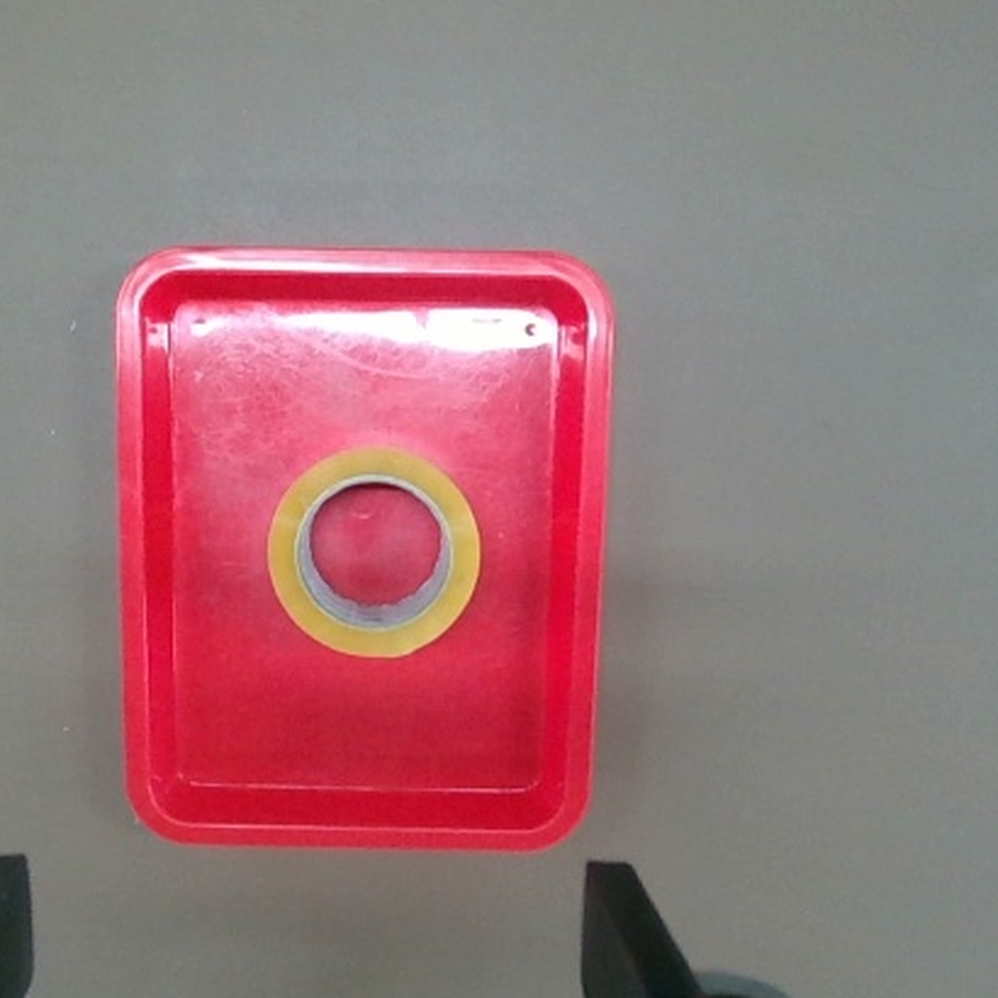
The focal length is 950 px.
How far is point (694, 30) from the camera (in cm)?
50.5
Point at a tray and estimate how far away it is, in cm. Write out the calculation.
Location: (222, 716)
Opposite edges: (355, 845), (365, 251)
Apparent size = √((365 − 355)² + (845 − 251)²) = 594 px
Real size ≈ 33.1 cm
Depth = focal length × real size ÷ apparent size = 950 × 33.1 ÷ 594 = 52.9 cm
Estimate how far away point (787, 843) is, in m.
0.567
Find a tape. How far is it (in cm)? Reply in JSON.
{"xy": [373, 556], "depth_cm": 54.7}
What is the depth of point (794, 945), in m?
0.576
